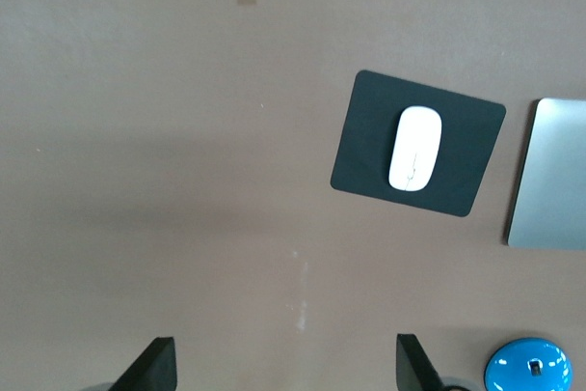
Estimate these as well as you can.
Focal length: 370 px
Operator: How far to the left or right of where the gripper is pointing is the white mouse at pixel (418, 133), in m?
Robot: right 0.149
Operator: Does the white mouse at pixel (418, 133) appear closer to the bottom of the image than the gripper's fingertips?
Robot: no
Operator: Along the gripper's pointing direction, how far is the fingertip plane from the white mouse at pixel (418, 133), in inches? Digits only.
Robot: 13.1
